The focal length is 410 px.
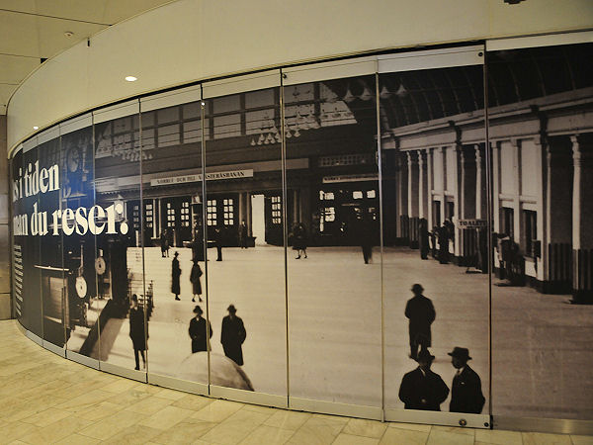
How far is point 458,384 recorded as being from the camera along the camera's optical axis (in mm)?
3600

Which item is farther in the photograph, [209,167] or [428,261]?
[209,167]

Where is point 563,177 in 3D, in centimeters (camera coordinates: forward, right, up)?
(347, 228, 38)

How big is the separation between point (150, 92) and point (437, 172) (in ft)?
10.9

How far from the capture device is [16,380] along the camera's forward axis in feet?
17.1

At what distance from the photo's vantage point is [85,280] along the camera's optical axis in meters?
5.54

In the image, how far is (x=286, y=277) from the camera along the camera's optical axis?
13.3ft

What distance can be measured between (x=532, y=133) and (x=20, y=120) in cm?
789

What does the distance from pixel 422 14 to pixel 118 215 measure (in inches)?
160

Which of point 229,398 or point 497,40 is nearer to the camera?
point 497,40

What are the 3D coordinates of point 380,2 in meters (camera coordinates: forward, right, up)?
(3.73, 0.77, 2.02)

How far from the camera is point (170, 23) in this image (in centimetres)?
450

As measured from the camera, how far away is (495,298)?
355cm

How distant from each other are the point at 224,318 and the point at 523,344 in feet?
9.28

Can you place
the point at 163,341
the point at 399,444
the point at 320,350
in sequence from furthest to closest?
the point at 163,341 > the point at 320,350 > the point at 399,444

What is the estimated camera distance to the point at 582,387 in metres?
3.44

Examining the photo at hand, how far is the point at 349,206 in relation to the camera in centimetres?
386

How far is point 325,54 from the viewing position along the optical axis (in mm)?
3863

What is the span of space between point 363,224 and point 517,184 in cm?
138

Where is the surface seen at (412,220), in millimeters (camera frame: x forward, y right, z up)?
(3721, 1064, 23)

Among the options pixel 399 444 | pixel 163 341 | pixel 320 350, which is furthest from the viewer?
pixel 163 341

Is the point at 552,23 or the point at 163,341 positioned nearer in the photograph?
the point at 552,23

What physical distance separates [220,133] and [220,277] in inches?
60.0
